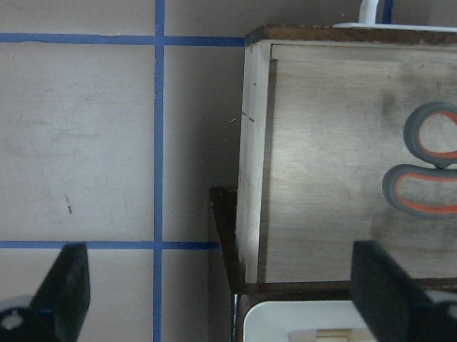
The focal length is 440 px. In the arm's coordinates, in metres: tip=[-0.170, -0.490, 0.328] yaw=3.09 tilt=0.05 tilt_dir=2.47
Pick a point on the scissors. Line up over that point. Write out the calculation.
Scissors: at (434, 173)
Going straight down, the gripper lands at: (194, 105)
Error right in the image ≈ 0.201 m
Error up in the image ≈ -0.044 m
Image right, in the arm's axes = (cos(yaw), sin(yaw)) = (cos(3.09), sin(3.09)) = (-0.999, 0.052)
Image up, in the arm's axes = (-sin(yaw), cos(yaw)) = (-0.052, -0.999)
Move = error right × image right + error up × image up = 0.201 × (-0.999, 0.052) + (-0.044) × (-0.052, -0.999) = (-0.199, 0.054) m
New position = tip + move = (-0.170, -0.490) + (-0.199, 0.054) = (-0.369, -0.436) m
Distance to move = √((-0.199)² + 0.054²) = 0.206 m
Already lined up (within 0.02 m)? 0.206 ≥ 0.02, so no
